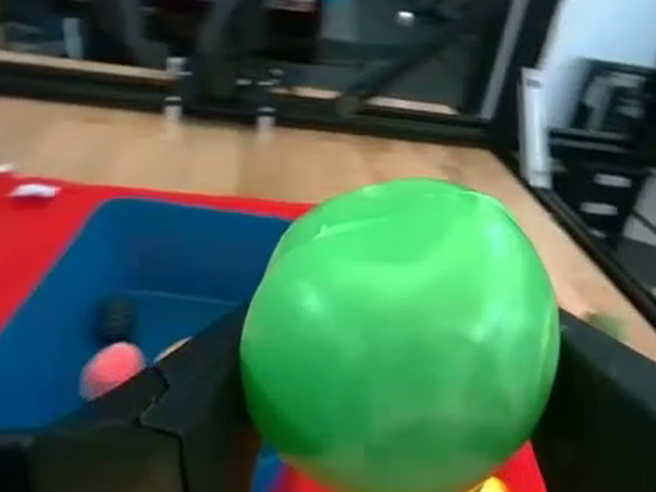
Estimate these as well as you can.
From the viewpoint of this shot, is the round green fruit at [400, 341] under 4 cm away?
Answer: no
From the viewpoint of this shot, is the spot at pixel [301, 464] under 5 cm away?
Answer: no
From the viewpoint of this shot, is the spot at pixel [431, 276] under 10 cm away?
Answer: yes
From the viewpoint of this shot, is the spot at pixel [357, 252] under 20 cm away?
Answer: yes
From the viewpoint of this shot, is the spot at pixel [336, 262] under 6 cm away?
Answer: no
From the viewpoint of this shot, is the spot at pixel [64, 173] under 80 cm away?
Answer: yes
